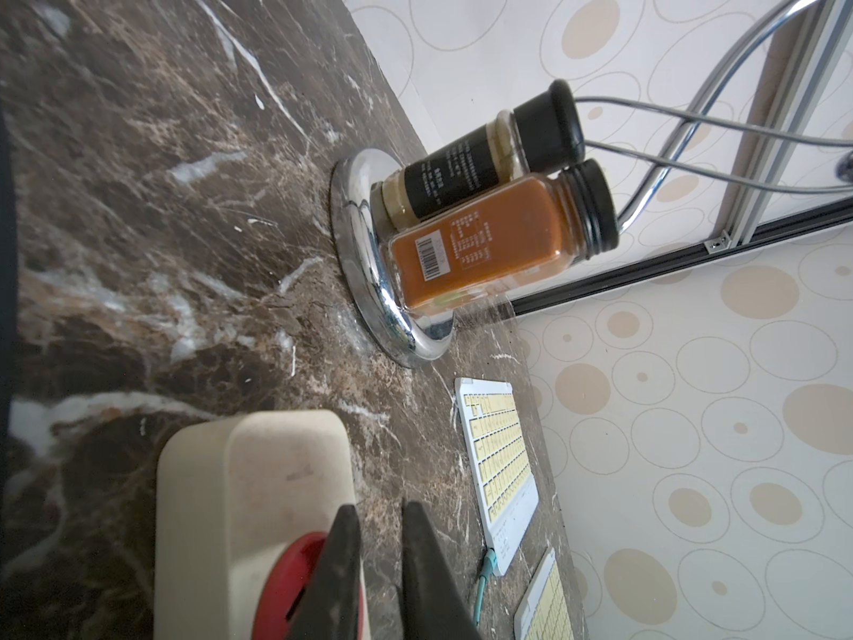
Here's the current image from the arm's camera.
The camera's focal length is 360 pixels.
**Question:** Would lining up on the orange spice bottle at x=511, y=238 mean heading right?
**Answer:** yes

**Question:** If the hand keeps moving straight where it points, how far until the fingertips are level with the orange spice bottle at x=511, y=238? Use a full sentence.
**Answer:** In the pointing direction, the distance still to close between the jaws and the orange spice bottle at x=511, y=238 is 10.6 centimetres.

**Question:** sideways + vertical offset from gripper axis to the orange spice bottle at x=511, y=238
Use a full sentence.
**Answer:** The gripper should go 6.4 centimetres to the right and 4.3 centimetres up.

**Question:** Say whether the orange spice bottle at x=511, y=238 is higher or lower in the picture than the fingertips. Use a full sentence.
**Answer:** In the picture, the orange spice bottle at x=511, y=238 appears higher than the fingertips.

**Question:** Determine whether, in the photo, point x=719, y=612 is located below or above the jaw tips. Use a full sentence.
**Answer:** In the photo, point x=719, y=612 is below the jaw tips.

